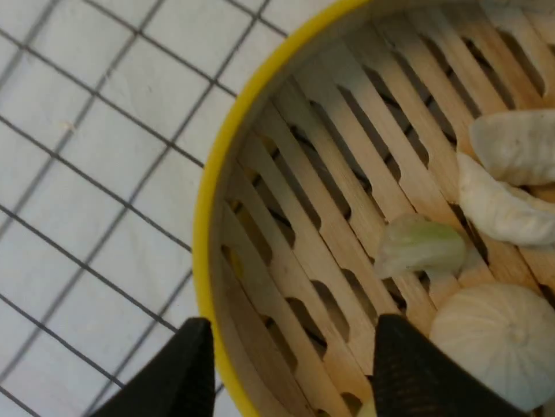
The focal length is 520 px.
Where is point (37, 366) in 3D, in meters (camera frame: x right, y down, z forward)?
(-0.129, 0.085, 0.280)

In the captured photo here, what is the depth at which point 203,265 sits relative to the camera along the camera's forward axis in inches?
8.47

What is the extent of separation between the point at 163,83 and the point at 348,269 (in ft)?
0.447

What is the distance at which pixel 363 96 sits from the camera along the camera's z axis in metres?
0.246

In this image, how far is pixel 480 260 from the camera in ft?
0.749

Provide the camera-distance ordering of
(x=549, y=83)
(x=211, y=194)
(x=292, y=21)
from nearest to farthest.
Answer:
(x=211, y=194)
(x=549, y=83)
(x=292, y=21)

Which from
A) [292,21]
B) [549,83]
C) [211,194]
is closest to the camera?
[211,194]

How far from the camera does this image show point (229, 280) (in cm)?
23.7

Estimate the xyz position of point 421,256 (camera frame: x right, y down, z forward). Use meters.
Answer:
(0.058, 0.019, 0.213)

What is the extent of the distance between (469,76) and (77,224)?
209mm

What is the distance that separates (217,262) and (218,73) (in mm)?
104

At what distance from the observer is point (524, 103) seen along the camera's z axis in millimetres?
235

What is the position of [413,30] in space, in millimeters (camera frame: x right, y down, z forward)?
(62, -81, 243)

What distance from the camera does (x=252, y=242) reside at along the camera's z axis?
243mm

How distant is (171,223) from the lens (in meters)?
0.273

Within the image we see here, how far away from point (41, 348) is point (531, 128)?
0.262 m

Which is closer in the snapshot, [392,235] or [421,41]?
[392,235]

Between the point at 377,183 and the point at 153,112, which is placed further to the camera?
the point at 153,112

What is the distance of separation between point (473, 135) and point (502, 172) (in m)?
0.020

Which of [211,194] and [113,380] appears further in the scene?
[113,380]

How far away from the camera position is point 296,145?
0.802 feet

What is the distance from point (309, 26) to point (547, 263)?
142 millimetres

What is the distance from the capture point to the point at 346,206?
246 mm
